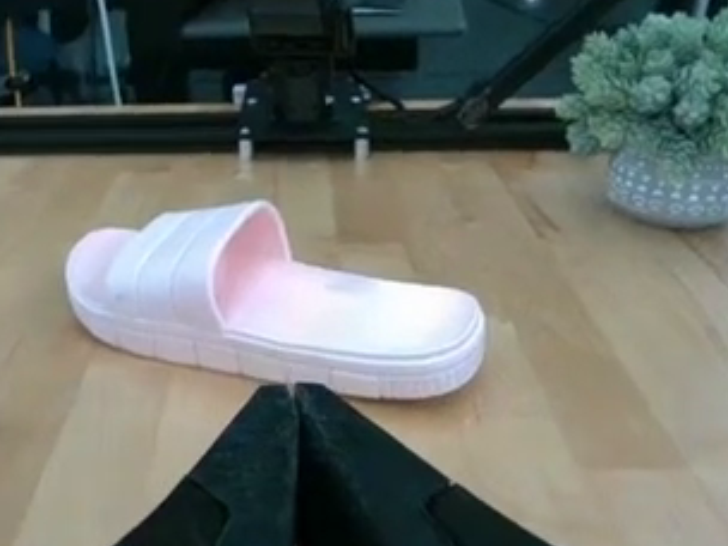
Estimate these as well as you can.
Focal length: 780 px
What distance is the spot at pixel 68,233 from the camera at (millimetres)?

546 mm

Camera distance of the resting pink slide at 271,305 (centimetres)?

41.6 cm

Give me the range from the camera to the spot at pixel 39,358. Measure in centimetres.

40.1 cm

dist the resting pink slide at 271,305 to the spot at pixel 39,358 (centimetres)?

13.1 cm

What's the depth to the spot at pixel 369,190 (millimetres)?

643 mm

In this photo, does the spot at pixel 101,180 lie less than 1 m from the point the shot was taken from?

yes

